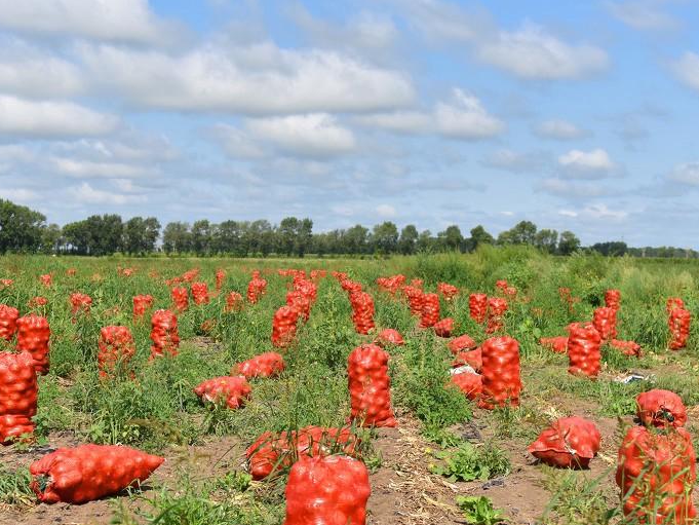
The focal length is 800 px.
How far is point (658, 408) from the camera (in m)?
5.738
